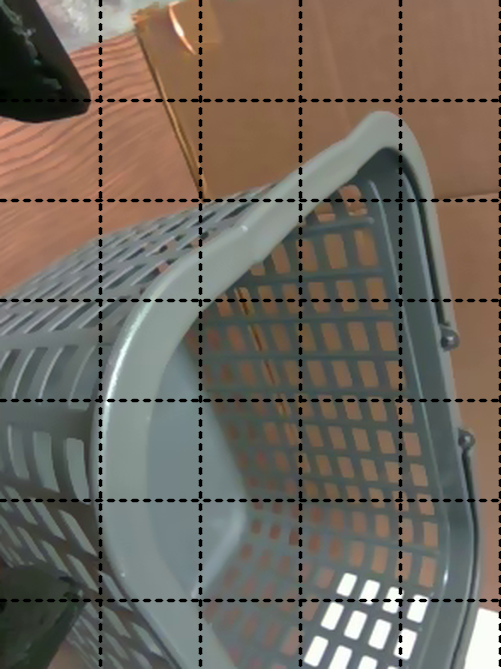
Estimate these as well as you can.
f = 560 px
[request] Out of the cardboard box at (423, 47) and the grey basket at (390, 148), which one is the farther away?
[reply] The cardboard box.
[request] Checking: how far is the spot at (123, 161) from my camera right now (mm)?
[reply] 505 millimeters.
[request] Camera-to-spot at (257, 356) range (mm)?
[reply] 483 millimeters.
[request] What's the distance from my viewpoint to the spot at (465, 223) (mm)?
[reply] 465 millimeters.
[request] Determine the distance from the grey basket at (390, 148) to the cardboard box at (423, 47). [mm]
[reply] 158 millimeters.
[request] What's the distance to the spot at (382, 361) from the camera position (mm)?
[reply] 422 millimeters.
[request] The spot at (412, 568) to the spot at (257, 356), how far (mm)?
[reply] 241 millimeters.
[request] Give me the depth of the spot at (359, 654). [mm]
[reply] 455 millimeters.
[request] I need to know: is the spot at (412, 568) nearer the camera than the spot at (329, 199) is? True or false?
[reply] False.
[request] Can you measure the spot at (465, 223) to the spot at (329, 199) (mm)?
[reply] 163 millimeters.
